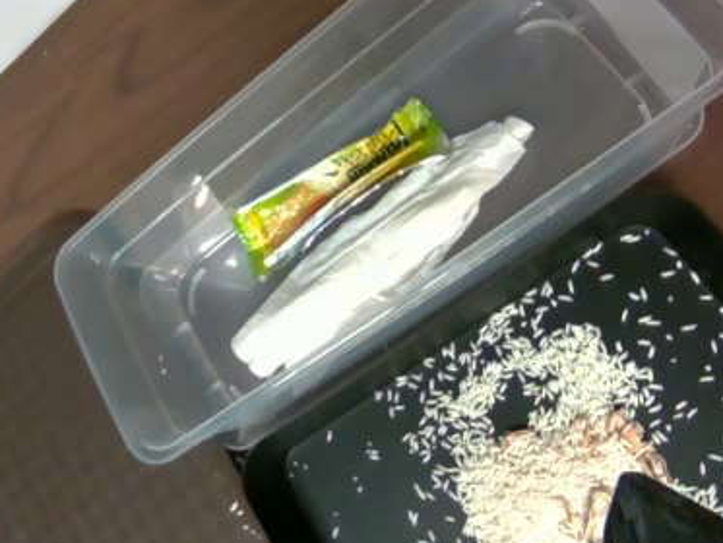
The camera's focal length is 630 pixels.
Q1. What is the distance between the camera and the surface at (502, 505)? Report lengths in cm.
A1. 33.8 cm.

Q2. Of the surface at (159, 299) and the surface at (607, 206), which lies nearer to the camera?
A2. The surface at (607, 206).

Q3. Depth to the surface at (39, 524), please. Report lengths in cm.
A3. 41.8 cm.

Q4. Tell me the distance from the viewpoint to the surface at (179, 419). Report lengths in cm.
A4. 33.1 cm.

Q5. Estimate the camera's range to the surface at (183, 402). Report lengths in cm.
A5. 35.0 cm.

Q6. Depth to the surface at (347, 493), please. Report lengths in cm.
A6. 36.3 cm.

